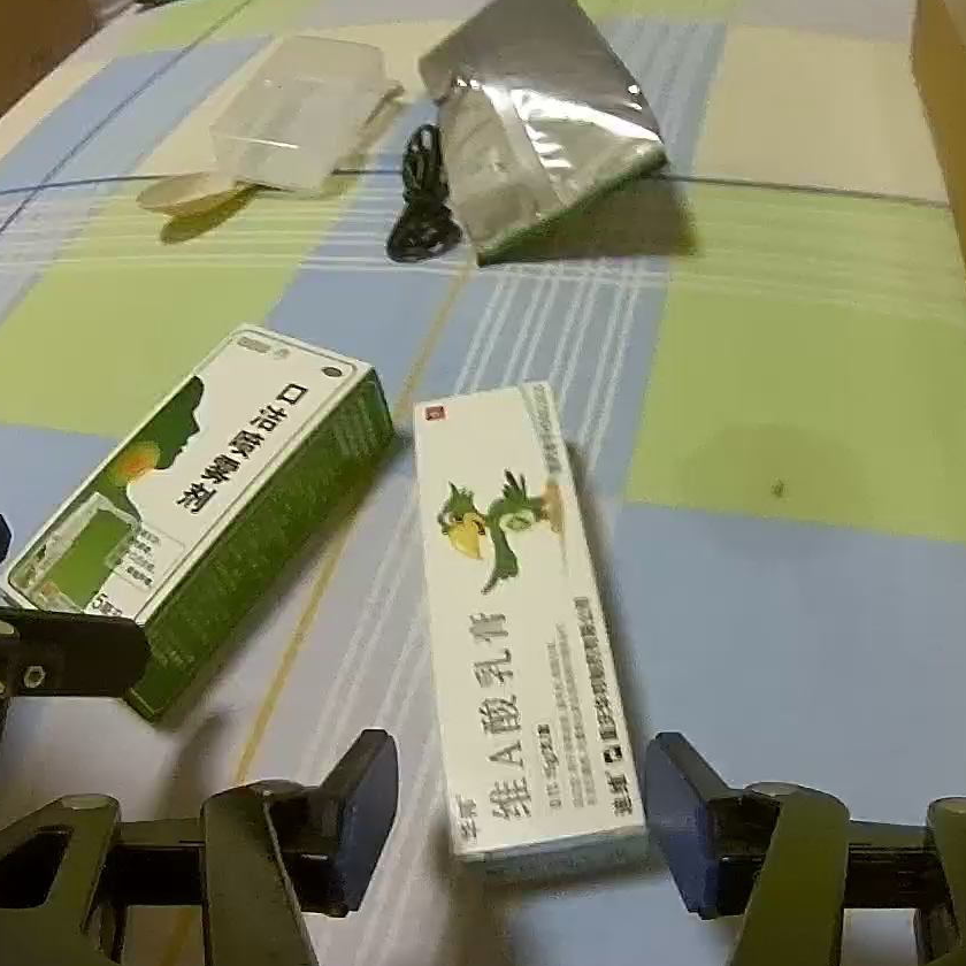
8cm: is the white cream box wider than that?
no

